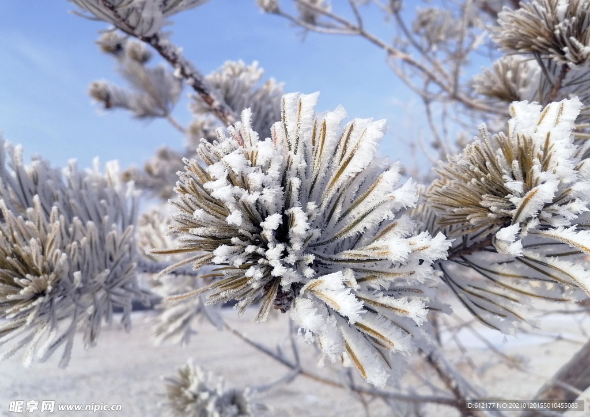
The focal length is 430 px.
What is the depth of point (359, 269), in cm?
14.5
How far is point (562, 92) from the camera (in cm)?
21.6
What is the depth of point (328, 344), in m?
0.129
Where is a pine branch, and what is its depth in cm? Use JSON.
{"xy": [192, 77], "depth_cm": 25.1}
